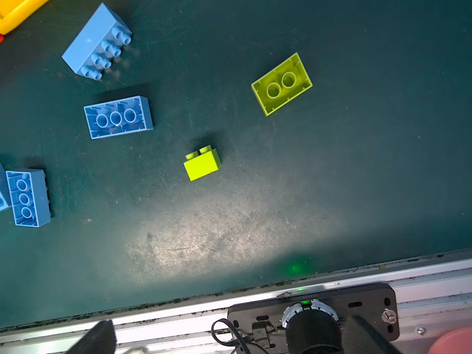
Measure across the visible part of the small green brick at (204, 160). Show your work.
True size ~ 3.6 cm
Edge pixels: (185, 169), (218, 155)
Size in the image = sqrt((218 - 185)**2 + (169 - 155)**2) = 36 px
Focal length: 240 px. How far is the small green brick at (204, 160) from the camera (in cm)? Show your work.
Distance from the camera = focal length * true size / size in the image = 240 * 3.6 / 36 = 24.0 cm
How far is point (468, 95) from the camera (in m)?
0.23
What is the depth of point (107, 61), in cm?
24.8
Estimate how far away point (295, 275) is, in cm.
29.2
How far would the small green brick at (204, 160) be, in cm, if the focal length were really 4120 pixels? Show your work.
Distance from the camera = focal length * true size / size in the image = 4120 * 3.6 / 36 = 412.0 cm
